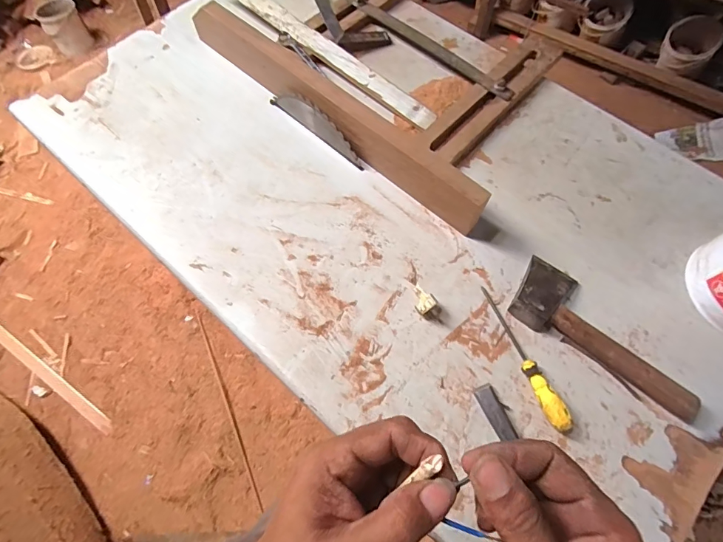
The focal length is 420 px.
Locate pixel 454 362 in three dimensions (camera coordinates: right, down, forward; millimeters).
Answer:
(130, 129, 592)

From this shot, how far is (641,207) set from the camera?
67.6 centimetres

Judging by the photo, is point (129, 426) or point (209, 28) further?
point (129, 426)

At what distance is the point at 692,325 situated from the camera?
0.613m

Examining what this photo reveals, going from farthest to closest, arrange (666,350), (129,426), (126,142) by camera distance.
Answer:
(129,426) > (126,142) > (666,350)

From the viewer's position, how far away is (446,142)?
0.713 metres

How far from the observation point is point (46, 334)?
1.380 metres

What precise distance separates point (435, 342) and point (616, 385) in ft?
0.821

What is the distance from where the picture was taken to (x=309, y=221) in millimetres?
671

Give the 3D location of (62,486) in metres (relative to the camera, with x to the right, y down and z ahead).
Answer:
(-0.764, 0.553, 1.081)

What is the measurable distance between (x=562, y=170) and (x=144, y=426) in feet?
4.153

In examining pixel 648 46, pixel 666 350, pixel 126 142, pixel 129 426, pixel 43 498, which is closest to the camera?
pixel 666 350

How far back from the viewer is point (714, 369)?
0.585m

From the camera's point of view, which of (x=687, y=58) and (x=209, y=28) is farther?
(x=687, y=58)

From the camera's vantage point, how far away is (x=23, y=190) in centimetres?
162.1

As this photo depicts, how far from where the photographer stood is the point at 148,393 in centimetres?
127.3

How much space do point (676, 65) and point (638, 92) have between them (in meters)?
0.141

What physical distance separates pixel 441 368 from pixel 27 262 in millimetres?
1595

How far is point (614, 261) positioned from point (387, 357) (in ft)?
1.251

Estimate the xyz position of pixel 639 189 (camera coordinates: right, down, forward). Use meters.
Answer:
(0.454, -0.133, 0.689)

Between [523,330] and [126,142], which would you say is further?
[126,142]

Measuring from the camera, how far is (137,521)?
1.132 m

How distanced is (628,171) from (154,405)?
4.347 ft
